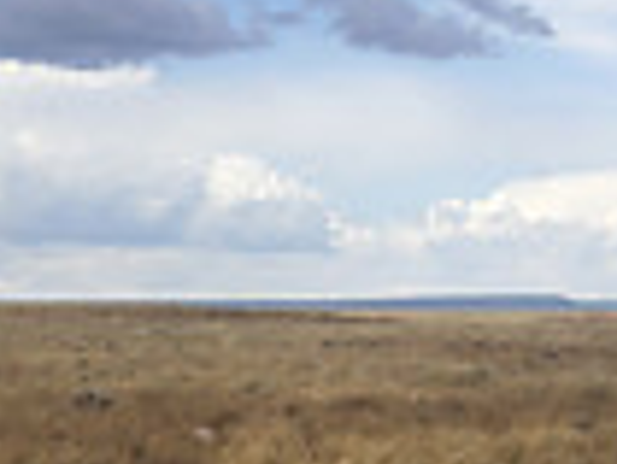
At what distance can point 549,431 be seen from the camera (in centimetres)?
2394

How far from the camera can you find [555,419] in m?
26.5

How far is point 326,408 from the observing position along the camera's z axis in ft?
95.3

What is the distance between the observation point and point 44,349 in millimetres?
52168

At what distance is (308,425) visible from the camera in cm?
2589

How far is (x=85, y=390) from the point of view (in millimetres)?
33511

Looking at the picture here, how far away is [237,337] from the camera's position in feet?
200

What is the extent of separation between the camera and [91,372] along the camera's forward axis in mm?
39979

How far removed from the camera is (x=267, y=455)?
2166 centimetres
